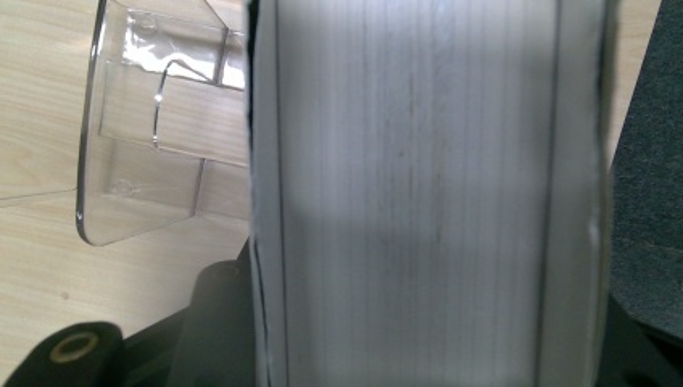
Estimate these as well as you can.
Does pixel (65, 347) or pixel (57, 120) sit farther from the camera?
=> pixel (57, 120)
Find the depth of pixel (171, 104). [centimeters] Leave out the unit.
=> 26.2
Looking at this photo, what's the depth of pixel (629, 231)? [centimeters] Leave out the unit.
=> 93.5
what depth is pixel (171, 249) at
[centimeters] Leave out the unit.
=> 27.5
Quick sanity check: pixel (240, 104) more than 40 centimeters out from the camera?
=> No.
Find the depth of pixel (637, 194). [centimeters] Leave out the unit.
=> 92.5
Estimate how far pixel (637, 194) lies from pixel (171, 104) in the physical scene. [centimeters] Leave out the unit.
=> 113.3
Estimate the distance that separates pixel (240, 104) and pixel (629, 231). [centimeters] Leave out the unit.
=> 109.8
